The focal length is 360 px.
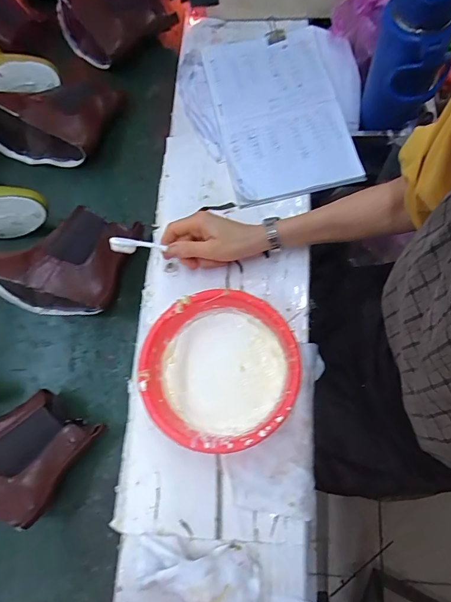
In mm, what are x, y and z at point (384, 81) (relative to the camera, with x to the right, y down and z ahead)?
(232, -315, 519)

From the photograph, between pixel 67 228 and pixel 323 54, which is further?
pixel 323 54

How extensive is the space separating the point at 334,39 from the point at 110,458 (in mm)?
777

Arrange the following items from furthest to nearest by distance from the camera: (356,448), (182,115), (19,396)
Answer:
1. (182,115)
2. (19,396)
3. (356,448)

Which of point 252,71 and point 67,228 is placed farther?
point 252,71

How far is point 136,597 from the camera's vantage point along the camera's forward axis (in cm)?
41.4

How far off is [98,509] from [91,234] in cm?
38.8

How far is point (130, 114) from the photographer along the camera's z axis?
2.263 feet

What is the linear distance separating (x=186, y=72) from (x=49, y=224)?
354mm

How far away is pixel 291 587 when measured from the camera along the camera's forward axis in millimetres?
402

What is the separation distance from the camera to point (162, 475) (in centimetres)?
46.4

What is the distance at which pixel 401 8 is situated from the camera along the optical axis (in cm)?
47.8

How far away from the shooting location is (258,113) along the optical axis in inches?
24.47

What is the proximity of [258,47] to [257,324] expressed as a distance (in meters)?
0.517

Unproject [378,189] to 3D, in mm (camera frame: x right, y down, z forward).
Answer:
(203, -145, 465)

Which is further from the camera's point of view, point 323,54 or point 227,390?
point 323,54

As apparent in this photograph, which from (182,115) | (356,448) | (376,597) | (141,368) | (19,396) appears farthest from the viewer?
(376,597)

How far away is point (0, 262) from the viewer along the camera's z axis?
0.524 metres

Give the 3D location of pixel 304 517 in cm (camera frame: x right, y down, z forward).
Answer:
(9.9, 27.0, 42.1)

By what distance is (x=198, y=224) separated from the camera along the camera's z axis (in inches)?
19.70

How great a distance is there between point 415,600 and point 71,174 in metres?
1.396

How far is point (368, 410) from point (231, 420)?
0.220 metres

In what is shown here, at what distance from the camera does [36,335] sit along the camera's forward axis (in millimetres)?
584
